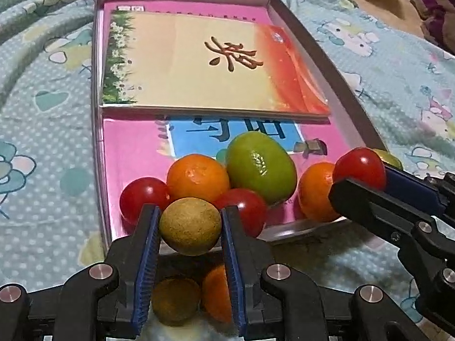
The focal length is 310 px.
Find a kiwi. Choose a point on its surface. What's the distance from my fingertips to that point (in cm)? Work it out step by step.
Where the fingertips would meet: pixel (193, 215), depth ≈ 13.1 cm
Kiwi: pixel (191, 225), depth ≈ 10.7 cm
Forward = object depth - fingertip depth = 10.7 - 13.1 = -2.4 cm
Right of the fingertips ≈ -0.1 cm
Down from the fingertips ≈ -0.2 cm
Total distance = √(forward² + right² + down²) = √((-2.4)² + (-0.1)² + (-0.2)²) = 2.4 cm
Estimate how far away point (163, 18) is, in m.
0.301
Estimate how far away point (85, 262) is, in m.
0.149
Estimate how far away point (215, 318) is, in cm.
13.8
